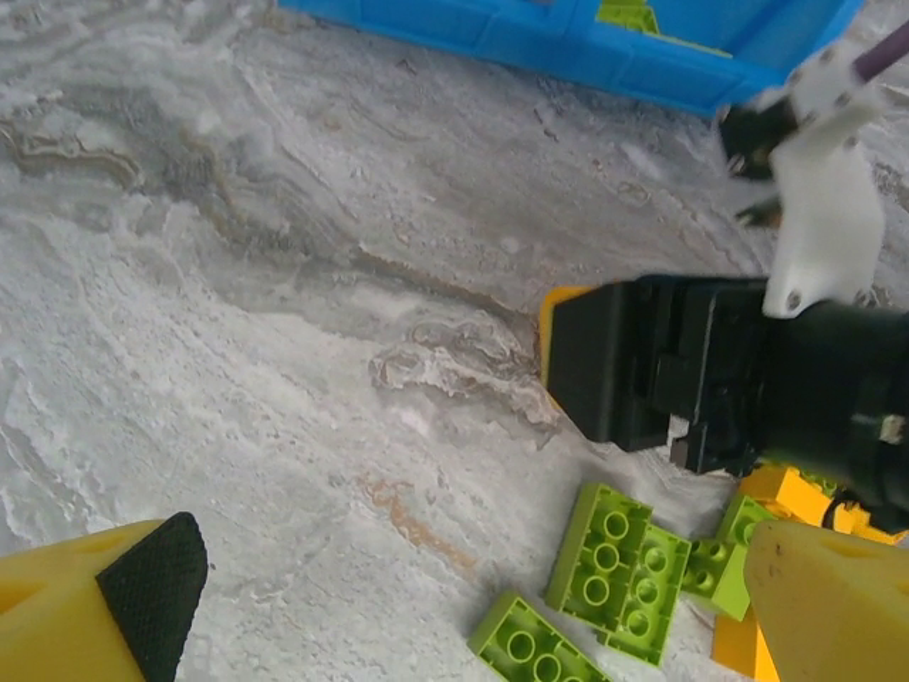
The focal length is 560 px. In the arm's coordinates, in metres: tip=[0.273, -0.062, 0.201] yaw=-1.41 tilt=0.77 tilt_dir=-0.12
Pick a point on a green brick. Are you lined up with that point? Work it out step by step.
Green brick: pixel (607, 526)
Spot straight below the gripper: (369, 520)
Gap right in the image: about 0.119 m
Gap up in the image: about -0.004 m
Image right, in the arm's axes = (cos(yaw), sin(yaw)) = (cos(-1.41), sin(-1.41)) = (0.160, -0.987)
Image up, in the arm's axes = (-sin(yaw), cos(yaw)) = (0.987, 0.160)
Move = gap right * image right + gap up * image up = 0.119 * (0.160, -0.987) + (-0.004) * (0.987, 0.160) = (0.015, -0.118) m
New position = tip + move = (0.273, -0.062) + (0.015, -0.118) = (0.288, -0.180) m
Distance to move = sqrt(0.015^2 + (-0.118)^2) = 0.119 m
Lined up (within 0.02 m)? 0.119 >= 0.02, so no
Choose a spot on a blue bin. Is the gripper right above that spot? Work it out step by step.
Blue bin: pixel (720, 71)
Spot straight below the gripper: (369, 520)
Gap right in the image: about 0.183 m
Gap up in the image: about 0.245 m
Image right, in the arm's axes = (cos(yaw), sin(yaw)) = (cos(-1.41), sin(-1.41)) = (0.160, -0.987)
Image up, in the arm's axes = (-sin(yaw), cos(yaw)) = (0.987, 0.160)
Move = gap right * image right + gap up * image up = 0.183 * (0.160, -0.987) + 0.245 * (0.987, 0.160) = (0.271, -0.141) m
New position = tip + move = (0.273, -0.062) + (0.271, -0.141) = (0.544, -0.203) m
Distance to move = sqrt(0.271^2 + (-0.141)^2) = 0.305 m
Lined up (within 0.02 m)? 0.305 >= 0.02, so no
